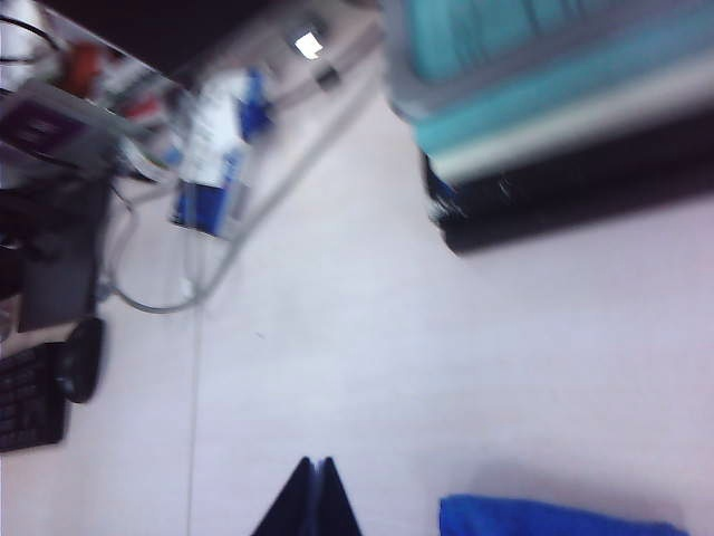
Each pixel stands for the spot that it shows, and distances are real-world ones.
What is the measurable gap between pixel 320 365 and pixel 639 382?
0.846 ft

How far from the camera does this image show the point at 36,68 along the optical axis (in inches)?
24.42

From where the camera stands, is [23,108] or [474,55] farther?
[23,108]

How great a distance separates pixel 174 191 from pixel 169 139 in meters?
0.071

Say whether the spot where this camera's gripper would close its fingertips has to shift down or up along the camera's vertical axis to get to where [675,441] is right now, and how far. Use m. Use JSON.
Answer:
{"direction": "down", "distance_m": 0.065}

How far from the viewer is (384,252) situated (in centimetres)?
44.6

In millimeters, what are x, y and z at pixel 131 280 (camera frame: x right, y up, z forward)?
(-312, -19, 684)

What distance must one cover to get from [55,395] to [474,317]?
24.00 inches

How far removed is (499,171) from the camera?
342mm

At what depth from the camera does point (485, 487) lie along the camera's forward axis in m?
0.354

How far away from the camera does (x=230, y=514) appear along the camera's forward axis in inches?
19.18

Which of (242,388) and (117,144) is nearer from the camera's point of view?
(242,388)

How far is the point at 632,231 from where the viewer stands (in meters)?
0.332

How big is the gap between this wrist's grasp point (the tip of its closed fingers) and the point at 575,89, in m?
0.264

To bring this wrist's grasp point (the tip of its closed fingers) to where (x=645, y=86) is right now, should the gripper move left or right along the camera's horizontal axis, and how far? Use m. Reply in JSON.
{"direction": "right", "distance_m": 0.161}

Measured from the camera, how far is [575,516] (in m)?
0.297

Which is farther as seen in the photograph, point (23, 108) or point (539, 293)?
point (23, 108)

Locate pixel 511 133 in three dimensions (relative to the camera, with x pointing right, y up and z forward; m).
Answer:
(0.092, 0.082, 0.316)

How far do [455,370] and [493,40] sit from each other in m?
0.228

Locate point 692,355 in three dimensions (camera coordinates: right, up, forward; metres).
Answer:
(0.194, -0.052, 0.300)

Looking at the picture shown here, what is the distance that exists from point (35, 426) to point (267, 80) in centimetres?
55.9

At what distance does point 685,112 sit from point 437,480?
288 millimetres

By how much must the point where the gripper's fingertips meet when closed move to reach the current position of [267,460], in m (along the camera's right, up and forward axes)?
(-0.081, -0.144, 0.380)

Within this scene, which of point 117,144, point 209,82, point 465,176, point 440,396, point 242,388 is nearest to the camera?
point 465,176

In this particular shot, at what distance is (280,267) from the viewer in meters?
0.521

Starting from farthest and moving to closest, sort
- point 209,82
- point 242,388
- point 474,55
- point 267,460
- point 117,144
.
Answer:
1. point 117,144
2. point 209,82
3. point 242,388
4. point 267,460
5. point 474,55

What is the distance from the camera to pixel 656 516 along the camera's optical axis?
294 millimetres
